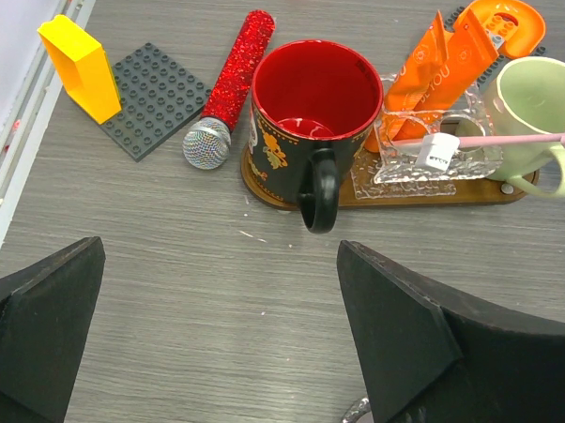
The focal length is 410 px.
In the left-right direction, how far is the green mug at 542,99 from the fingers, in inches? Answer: right 12.0
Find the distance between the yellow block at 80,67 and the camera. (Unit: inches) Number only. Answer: 15.3
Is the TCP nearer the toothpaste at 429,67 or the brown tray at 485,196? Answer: toothpaste
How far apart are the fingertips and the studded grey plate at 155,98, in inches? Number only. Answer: 14.6
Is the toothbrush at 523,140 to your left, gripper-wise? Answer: no
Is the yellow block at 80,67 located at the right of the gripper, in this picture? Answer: no
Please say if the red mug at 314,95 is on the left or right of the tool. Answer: right
